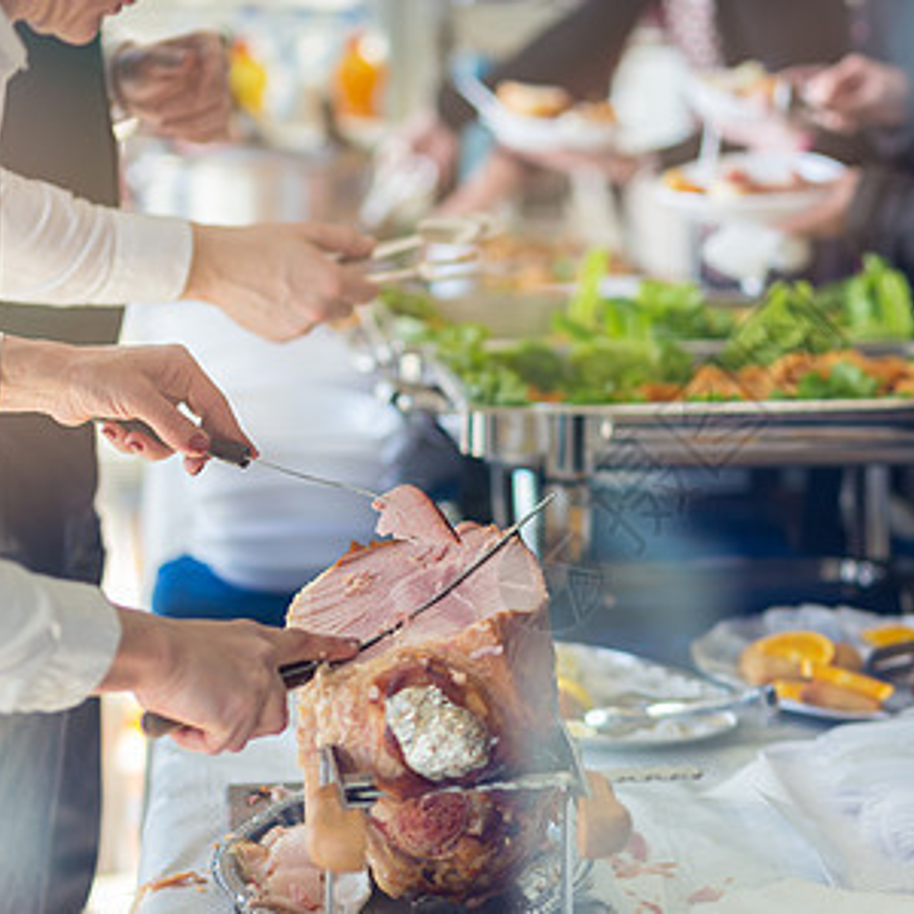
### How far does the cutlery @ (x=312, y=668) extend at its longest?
It's about 0.28 meters long.

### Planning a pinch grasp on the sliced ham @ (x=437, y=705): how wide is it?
roughly 0.17 meters

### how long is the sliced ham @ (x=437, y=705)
That's around 0.26 meters.

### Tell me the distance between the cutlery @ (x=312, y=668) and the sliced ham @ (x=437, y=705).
It comes to 0.09 meters.

